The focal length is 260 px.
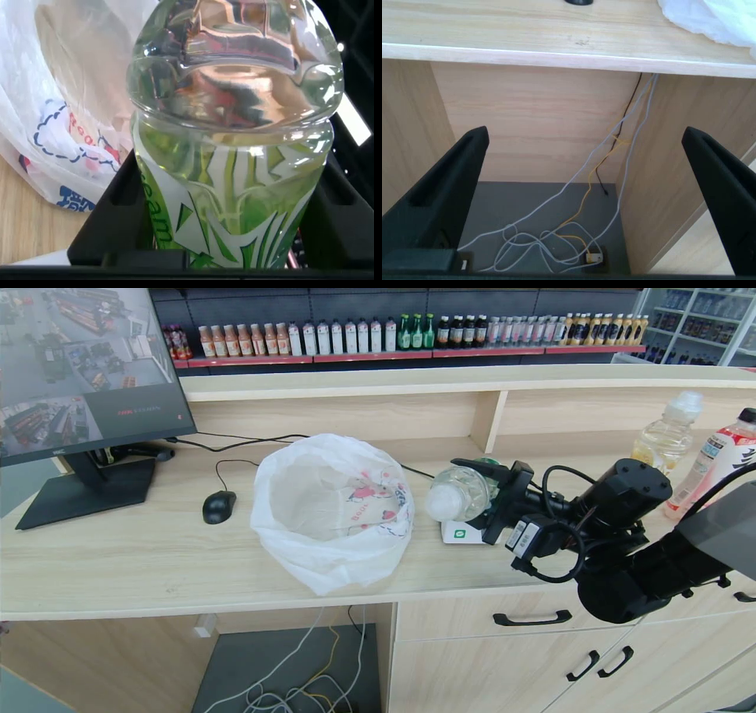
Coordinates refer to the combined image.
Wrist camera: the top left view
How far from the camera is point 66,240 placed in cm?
20.8

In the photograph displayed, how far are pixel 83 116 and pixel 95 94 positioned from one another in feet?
0.209

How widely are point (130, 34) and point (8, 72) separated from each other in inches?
8.11

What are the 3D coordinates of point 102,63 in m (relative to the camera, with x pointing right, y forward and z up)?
(-0.119, 0.367, 0.108)

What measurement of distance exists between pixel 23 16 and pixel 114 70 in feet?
0.625

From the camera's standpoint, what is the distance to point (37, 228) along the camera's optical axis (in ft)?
0.612

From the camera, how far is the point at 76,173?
0.179 meters

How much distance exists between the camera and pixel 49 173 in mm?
172

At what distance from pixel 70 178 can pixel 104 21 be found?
0.237 m

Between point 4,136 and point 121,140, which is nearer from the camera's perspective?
point 4,136

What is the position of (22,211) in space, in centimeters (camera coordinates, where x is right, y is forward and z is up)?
(-11.2, 18.0, -4.9)

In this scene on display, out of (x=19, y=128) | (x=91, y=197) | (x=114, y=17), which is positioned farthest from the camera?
(x=114, y=17)

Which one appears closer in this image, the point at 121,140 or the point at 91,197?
the point at 91,197

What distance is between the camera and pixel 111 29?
1.119 ft

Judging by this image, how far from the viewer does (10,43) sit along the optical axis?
0.174 metres

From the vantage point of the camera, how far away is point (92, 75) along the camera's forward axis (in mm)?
367

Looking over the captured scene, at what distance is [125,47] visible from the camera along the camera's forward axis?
0.357 m

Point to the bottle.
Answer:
(234,148)
